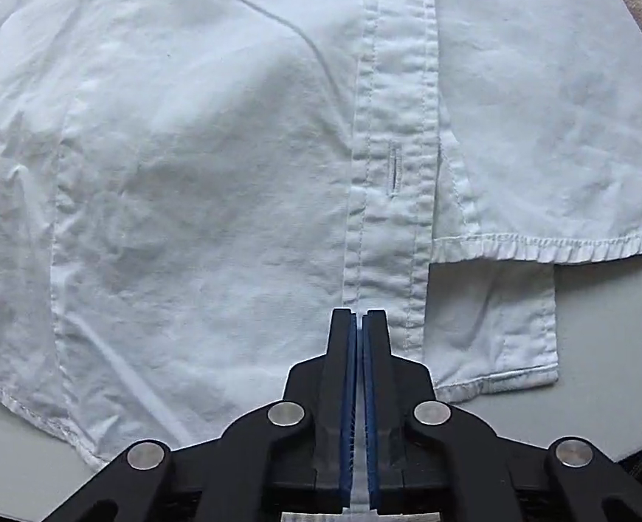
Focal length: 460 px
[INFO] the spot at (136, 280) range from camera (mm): 125
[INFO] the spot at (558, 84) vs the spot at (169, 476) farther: spot at (558, 84)
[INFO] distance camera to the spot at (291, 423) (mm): 77
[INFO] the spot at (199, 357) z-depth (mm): 123
